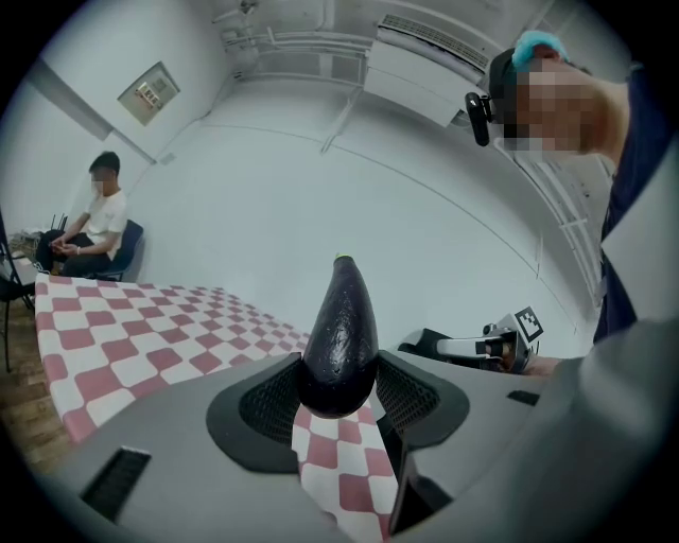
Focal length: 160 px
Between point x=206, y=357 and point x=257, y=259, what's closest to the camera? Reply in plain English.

Measured from the camera, the closer of point x=206, y=357 and point x=257, y=259 is point x=206, y=357.

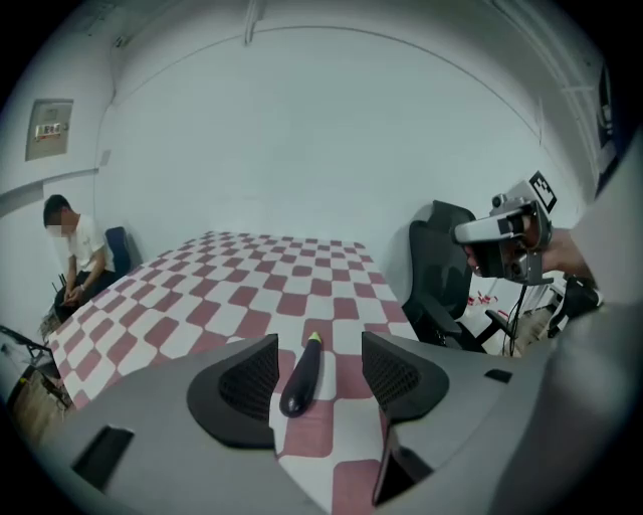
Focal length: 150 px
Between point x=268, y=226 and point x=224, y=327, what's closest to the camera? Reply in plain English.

Measured from the camera, the closer of point x=268, y=226 and point x=224, y=327 is point x=224, y=327.

